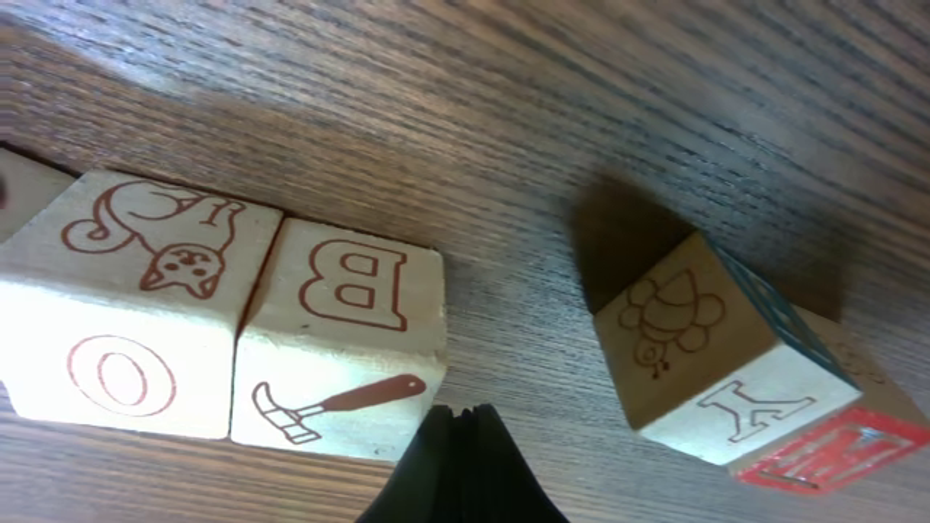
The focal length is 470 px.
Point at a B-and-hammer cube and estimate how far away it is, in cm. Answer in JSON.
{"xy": [342, 342], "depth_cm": 7.0}
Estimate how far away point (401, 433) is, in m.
0.081
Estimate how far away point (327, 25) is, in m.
0.067
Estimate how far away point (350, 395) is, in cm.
7.5
